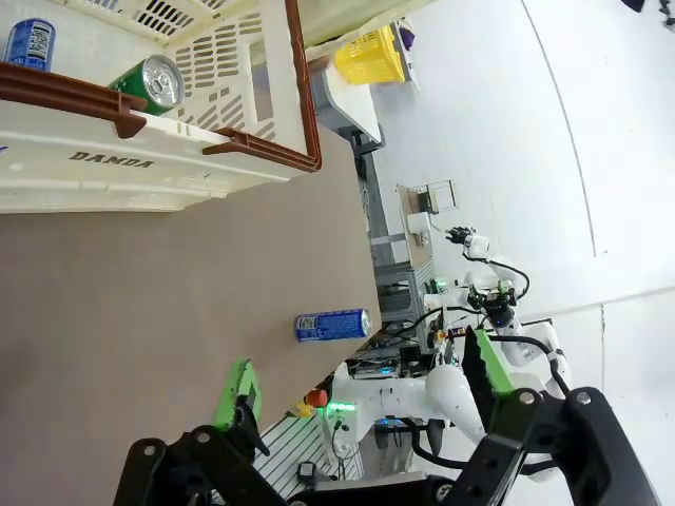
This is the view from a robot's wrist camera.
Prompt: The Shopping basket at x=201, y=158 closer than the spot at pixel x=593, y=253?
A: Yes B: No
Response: A

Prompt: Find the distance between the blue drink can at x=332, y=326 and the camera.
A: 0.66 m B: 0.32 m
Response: A

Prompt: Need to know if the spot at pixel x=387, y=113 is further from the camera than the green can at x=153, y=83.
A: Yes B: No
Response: A

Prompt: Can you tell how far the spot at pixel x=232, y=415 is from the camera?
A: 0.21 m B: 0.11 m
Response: B

